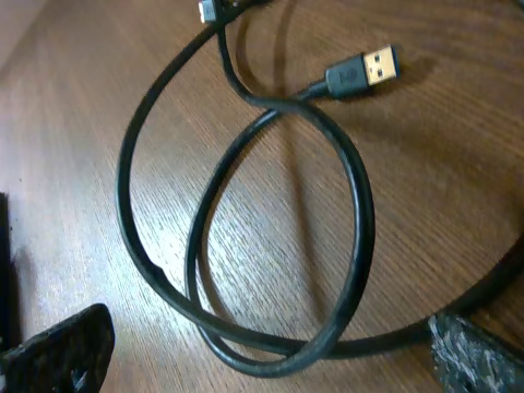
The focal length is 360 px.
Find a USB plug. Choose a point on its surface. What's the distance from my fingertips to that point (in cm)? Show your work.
Where the fingertips would meet: at (275, 326), depth ≈ 9.5 cm
USB plug: at (370, 69), depth ≈ 14.8 cm
Forward = object depth - fingertip depth = 14.8 - 9.5 = 5.3 cm
Right of the fingertips ≈ 4.0 cm
Down from the fingertips ≈ -8.8 cm
Straight-line distance = √(forward² + right² + down²) = √(5.3² + 4.0² + (-8.8)²) = 11.0 cm
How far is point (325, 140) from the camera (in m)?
0.162
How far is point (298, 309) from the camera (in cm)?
14.1
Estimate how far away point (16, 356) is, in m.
0.064
